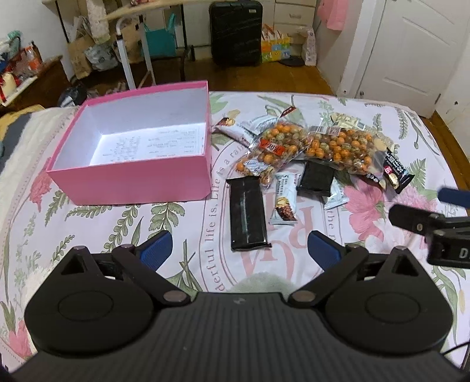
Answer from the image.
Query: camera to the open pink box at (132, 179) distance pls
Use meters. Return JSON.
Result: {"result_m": 0.304}
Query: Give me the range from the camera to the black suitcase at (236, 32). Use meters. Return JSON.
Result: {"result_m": 1.269}
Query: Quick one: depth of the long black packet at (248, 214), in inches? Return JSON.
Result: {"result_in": 13.2}
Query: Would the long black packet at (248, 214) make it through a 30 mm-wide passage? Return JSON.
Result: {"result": false}
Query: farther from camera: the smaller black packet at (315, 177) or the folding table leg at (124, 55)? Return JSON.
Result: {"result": "folding table leg"}
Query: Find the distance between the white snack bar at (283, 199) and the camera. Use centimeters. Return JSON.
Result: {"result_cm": 34.7}
